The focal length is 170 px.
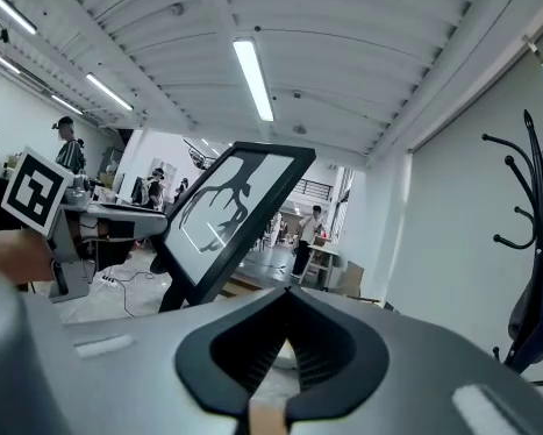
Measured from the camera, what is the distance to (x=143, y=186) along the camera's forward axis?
288.0 cm

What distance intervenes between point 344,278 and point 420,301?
1.558 m

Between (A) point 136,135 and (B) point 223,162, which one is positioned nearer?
(B) point 223,162

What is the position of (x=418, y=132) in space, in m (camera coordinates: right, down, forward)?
(1.520, -0.891, 1.346)

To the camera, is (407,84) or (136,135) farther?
(136,135)

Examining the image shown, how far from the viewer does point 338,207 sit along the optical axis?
13.119 ft

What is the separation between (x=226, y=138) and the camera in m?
3.312

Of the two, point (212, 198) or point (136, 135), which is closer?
point (212, 198)

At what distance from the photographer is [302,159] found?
0.180m

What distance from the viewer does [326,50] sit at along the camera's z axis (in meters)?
1.152

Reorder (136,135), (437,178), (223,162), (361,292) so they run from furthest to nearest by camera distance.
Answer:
(136,135) > (361,292) > (437,178) > (223,162)

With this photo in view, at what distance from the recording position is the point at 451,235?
0.878m

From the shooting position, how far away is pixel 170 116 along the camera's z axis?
3.235 metres

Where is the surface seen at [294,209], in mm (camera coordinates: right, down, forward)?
(575, -187, 4324)

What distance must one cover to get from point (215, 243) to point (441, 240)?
157.6cm

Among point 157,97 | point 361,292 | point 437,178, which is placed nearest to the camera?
point 437,178

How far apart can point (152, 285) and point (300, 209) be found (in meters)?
3.397

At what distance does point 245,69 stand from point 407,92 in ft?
5.370

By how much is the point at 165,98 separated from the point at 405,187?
397.3 cm

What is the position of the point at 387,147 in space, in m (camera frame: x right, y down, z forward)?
(1.582, -0.962, 1.985)

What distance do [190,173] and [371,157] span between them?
521.2cm

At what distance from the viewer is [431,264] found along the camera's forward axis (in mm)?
1031

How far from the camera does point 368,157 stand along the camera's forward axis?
2663 mm
